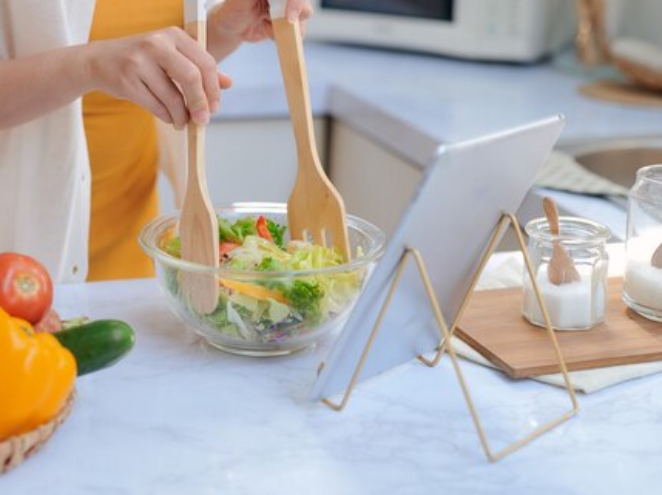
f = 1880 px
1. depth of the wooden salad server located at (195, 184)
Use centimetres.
I'd estimate 151.9 centimetres.
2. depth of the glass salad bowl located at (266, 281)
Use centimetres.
I'd estimate 150.7 centimetres.
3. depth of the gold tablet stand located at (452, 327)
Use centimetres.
I'd estimate 151.4 centimetres.
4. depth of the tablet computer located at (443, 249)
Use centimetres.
I'd estimate 144.1 centimetres.
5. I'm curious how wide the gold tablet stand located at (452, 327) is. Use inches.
Looks like 6.9 inches.
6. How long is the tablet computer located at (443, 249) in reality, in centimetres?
My estimate is 27.8 centimetres.
